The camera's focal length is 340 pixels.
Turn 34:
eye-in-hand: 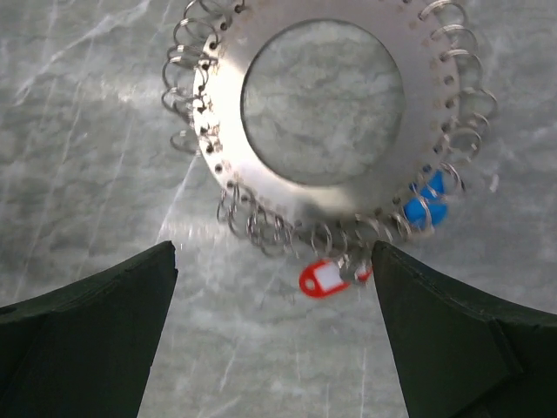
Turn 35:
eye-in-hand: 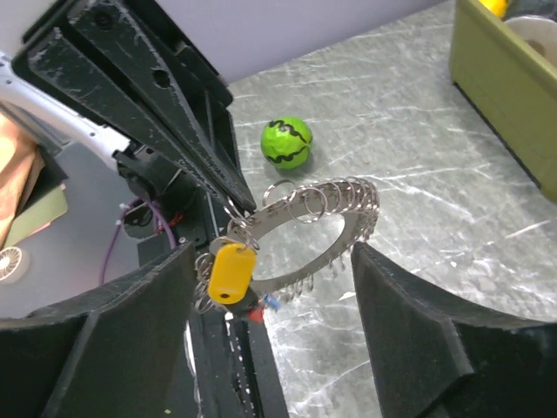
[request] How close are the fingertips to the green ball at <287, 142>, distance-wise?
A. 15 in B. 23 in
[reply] A.
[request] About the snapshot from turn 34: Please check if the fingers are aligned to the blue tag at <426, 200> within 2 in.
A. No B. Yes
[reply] A.
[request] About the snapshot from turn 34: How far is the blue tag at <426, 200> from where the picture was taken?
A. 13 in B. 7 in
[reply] B.
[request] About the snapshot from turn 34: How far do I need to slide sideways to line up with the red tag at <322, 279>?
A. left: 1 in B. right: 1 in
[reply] B.
